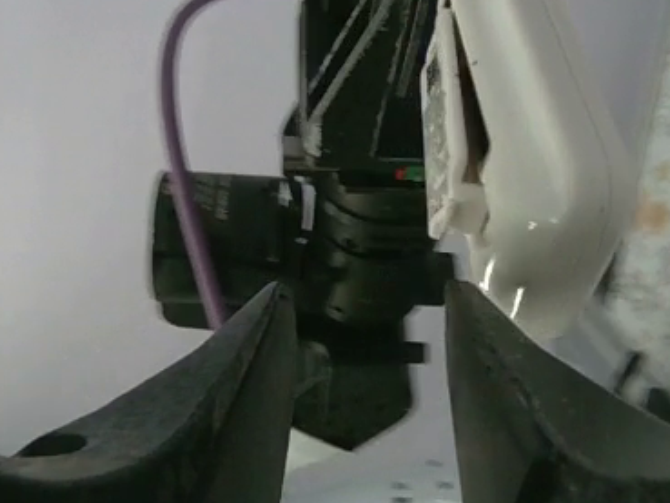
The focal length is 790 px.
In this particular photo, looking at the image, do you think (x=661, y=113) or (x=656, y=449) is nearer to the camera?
(x=656, y=449)

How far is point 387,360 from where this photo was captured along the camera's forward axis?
34.8 cm

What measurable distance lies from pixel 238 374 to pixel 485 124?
8.5 cm

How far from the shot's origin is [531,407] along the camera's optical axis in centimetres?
8.4

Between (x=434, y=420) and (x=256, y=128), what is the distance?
13.89 inches

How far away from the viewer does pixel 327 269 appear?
33.0 cm

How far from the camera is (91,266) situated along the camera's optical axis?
2.509 ft

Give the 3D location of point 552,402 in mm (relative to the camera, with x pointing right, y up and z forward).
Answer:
(24, -16, 86)

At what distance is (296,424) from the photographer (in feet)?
1.267

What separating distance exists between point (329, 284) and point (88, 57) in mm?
460

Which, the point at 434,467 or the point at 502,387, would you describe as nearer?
the point at 502,387

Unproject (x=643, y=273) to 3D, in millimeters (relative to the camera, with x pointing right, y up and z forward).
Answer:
(257, -18, 644)

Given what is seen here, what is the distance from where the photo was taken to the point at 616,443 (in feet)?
0.236

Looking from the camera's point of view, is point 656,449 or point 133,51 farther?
point 133,51

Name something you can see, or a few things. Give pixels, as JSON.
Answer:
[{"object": "purple cable", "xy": [173, 120]}]

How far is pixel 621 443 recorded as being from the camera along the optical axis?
0.072 meters

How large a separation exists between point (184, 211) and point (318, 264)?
0.060 meters

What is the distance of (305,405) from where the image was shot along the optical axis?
14.79 inches
